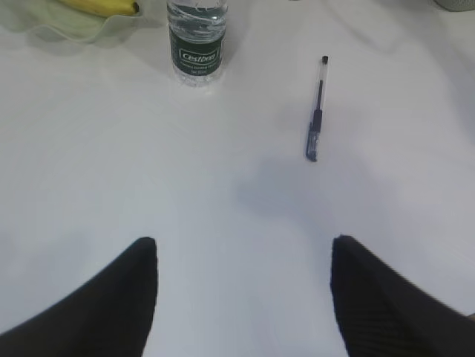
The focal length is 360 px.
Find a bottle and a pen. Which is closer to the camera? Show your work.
Bottle: pixel (197, 21), depth ≈ 35.0 cm
Pen: pixel (315, 124), depth ≈ 43.2 cm
Compare the depths: 35.0 < 43.2
Answer: bottle
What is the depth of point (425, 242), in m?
0.40
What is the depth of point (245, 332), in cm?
34.4
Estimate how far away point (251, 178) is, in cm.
40.4
